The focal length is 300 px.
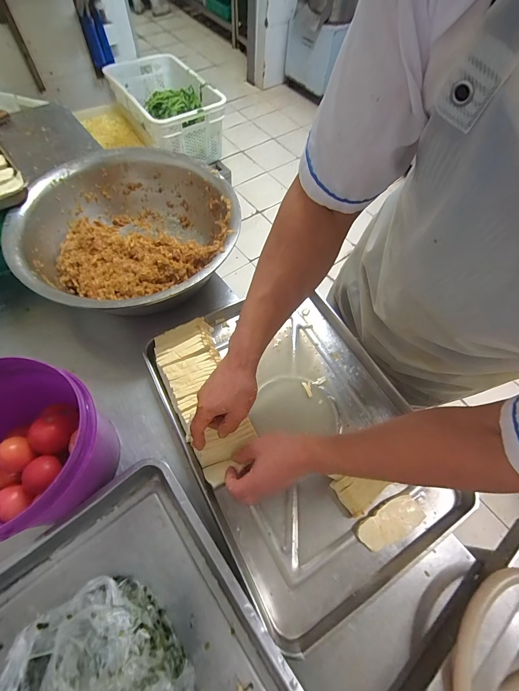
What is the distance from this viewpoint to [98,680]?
1.074 feet

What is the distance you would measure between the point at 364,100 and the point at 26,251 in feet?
2.307

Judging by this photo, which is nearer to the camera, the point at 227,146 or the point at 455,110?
the point at 455,110

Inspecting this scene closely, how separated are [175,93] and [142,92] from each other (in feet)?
1.447

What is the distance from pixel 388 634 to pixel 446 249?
0.558 meters

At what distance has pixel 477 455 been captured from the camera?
0.339 meters

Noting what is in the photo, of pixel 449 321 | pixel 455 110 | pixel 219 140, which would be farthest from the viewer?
pixel 219 140

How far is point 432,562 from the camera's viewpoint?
516 mm

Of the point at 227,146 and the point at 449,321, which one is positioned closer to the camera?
the point at 449,321

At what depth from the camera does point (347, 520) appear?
52.5cm

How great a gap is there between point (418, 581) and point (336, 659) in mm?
173

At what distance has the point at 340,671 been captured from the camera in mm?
441

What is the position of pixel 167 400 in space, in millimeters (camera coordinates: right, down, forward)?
(-176, 106, 586)

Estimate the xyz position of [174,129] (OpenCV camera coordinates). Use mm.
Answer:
(-460, -1175, 1659)

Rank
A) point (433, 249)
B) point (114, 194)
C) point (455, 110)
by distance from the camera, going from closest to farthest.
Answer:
point (455, 110)
point (433, 249)
point (114, 194)

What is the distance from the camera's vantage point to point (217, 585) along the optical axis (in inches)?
17.38

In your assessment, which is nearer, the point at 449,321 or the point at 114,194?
the point at 449,321

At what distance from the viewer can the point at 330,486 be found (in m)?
0.542

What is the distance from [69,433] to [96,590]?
0.225m

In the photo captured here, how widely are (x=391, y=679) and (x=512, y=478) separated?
1.197 feet

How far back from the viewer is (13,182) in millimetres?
644

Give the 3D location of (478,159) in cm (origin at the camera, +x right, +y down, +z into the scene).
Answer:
(16.4, -13.9, 22.8)

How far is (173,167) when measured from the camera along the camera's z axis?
2.482 ft
